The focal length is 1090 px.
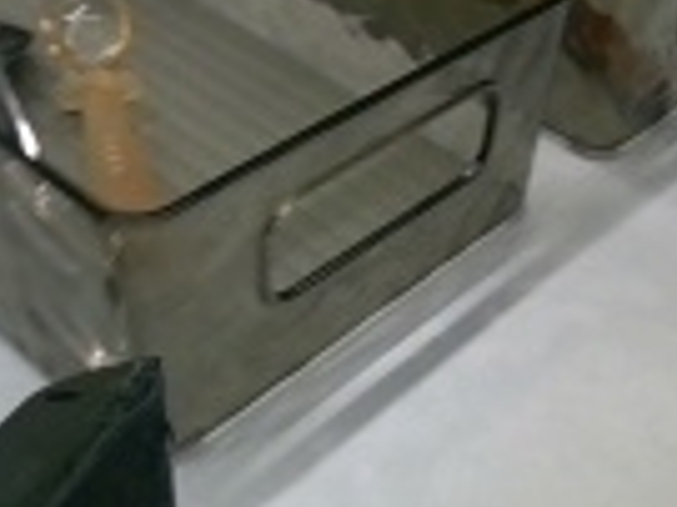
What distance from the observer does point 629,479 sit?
0.866 feet

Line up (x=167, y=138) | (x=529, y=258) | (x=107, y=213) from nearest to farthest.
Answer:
(x=107, y=213) → (x=529, y=258) → (x=167, y=138)

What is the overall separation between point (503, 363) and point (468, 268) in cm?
3.8

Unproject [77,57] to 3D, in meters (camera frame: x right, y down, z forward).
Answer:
(-0.087, -0.065, 0.389)

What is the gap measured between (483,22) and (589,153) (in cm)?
6.8

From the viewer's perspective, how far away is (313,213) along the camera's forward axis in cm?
33.3

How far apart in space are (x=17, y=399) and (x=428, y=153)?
0.494ft

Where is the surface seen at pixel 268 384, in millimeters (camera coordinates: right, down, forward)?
(-17, 33, 277)

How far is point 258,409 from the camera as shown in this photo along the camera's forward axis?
27.8 centimetres

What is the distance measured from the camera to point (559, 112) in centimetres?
36.4

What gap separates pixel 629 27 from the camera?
333 mm

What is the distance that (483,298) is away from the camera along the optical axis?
1.021ft

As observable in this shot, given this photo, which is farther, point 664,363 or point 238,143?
point 238,143

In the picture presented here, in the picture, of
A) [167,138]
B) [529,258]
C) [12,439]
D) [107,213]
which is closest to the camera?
[12,439]

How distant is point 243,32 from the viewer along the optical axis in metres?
0.408

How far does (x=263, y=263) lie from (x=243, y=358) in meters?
0.027

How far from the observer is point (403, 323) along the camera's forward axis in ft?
0.992

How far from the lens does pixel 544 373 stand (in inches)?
11.44

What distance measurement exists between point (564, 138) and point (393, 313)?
10.7cm

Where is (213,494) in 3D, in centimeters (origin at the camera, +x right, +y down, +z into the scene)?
(-2.9, 5.7, 25.8)

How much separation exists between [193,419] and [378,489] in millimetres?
47

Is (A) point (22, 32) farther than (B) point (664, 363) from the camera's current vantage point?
Yes

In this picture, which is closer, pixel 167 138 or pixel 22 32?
pixel 167 138
